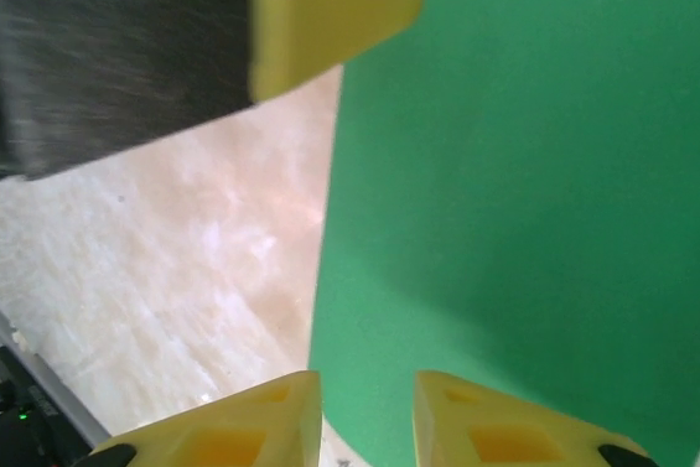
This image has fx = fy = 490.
Operator: Looking down the gripper's axis, how far ahead of the tips is the green sheet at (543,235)? In mm, please.
Robot: 21mm
Operator: If the gripper were to line up with the green sheet, would it shift left or right?
Robot: right
Operator: Give the vertical distance between the gripper's pointing direction and the green sheet in the hand-mounted camera view. In mm, please.
Robot: 23mm up
